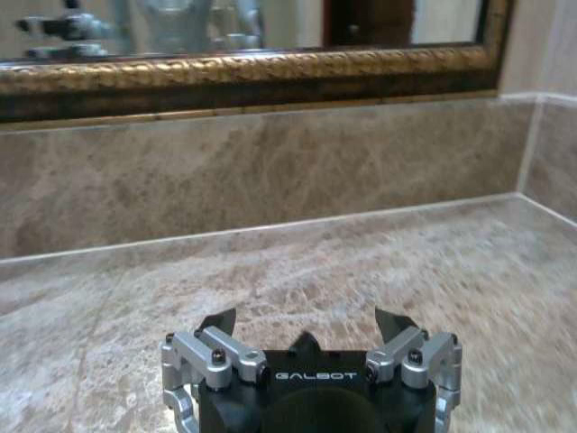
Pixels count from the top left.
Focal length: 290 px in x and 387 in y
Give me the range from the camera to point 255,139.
about 15.7 inches
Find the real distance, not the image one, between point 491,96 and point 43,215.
about 25.9 inches
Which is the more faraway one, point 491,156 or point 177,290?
point 491,156
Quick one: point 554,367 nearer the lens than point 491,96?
yes
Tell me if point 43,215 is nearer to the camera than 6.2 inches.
no
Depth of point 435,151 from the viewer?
about 18.1 inches
